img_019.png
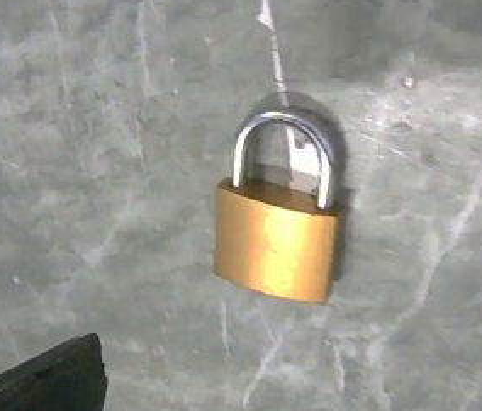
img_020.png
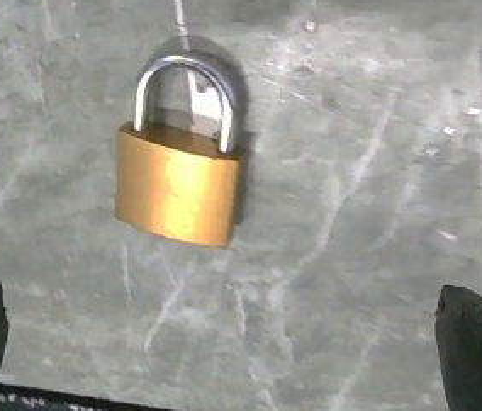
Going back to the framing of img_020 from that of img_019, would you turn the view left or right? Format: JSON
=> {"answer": "right"}
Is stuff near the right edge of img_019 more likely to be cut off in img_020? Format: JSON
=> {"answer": "no"}
